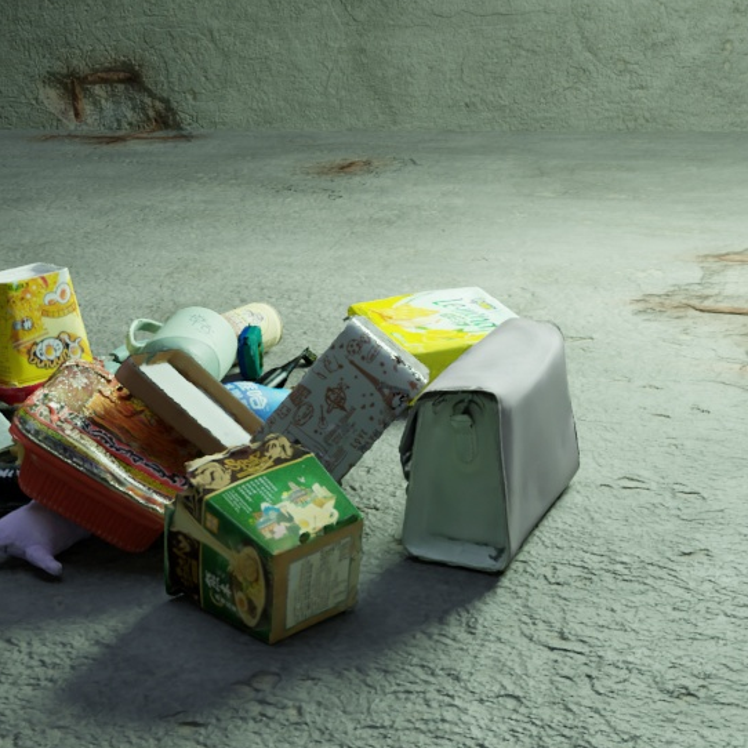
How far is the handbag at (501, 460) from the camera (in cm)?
99.2
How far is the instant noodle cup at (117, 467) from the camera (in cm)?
102.5
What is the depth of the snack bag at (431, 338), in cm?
133.9
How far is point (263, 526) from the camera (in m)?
0.837
